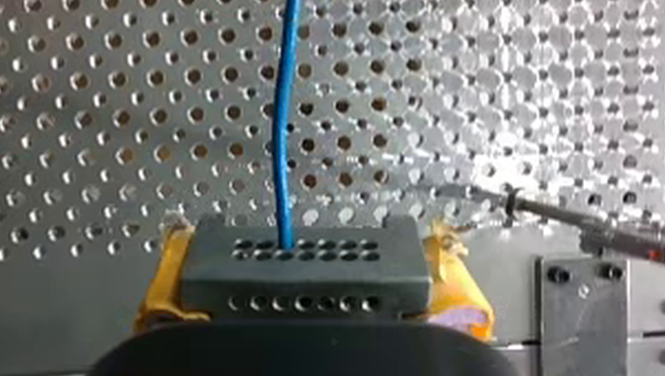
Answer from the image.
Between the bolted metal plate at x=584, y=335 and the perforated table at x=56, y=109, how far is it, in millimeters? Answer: 336 mm
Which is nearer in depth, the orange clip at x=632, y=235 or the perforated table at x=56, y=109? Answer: The orange clip
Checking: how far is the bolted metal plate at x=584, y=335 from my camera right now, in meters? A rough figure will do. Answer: 0.40 m
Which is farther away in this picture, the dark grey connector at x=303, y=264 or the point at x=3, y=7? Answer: The point at x=3, y=7
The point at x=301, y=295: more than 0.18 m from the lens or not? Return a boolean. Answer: False
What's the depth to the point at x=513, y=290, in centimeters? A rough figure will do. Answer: 40 cm
